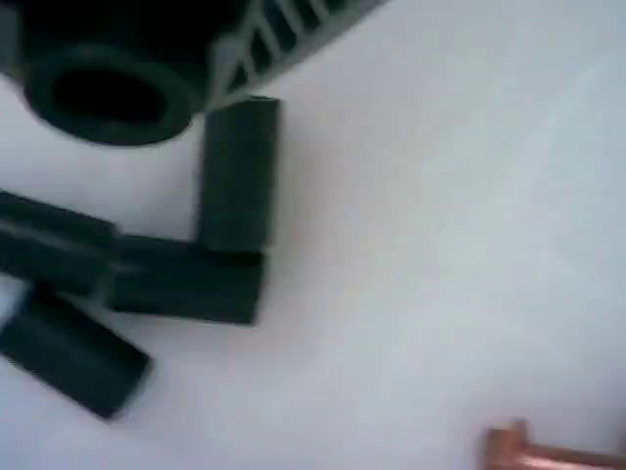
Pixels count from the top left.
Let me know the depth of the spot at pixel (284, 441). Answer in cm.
21.6 cm, roughly.

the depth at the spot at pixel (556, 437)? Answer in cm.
It's roughly 22.1 cm from the lens.

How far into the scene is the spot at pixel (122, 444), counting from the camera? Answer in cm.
Approximately 21.2 cm.

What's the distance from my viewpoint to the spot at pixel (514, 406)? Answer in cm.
22.4 cm, roughly.

